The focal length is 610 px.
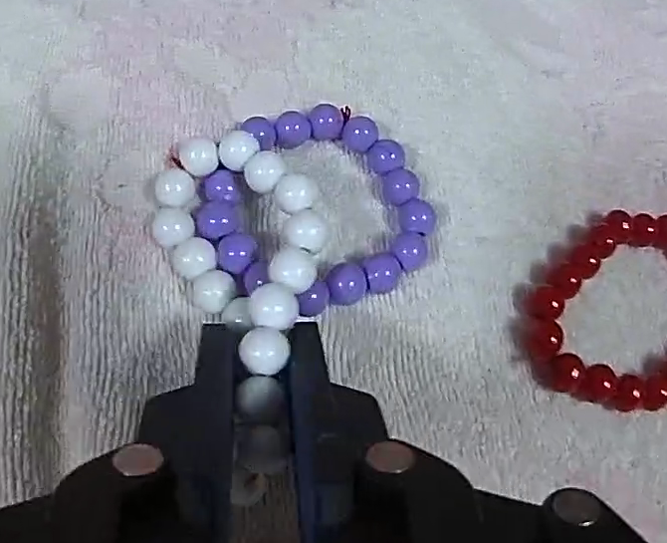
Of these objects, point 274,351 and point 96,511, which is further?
point 274,351

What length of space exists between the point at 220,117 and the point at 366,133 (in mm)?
38

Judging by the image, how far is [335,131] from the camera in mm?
153

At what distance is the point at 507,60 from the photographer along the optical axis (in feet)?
0.607

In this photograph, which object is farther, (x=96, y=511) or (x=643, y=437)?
(x=643, y=437)

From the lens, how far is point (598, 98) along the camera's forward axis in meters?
0.187

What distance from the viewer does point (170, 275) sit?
0.132m

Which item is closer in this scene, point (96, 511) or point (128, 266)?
point (96, 511)

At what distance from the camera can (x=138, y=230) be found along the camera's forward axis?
13.5cm

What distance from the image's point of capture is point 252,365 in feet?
0.370

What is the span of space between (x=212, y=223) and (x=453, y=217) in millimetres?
60

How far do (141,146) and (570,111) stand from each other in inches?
5.12

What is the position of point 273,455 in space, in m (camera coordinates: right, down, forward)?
(-0.010, 0.034, 0.110)

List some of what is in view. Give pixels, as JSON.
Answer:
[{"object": "purple bead bracelet", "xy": [391, 188]}, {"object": "white bead bracelet", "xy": [292, 198]}, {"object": "red bead bracelet", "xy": [619, 307]}]

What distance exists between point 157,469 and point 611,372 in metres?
0.105

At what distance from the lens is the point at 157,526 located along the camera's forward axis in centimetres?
7.2

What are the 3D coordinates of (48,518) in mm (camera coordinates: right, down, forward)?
(-33, 31, 64)

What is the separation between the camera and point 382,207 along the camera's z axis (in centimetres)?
14.9
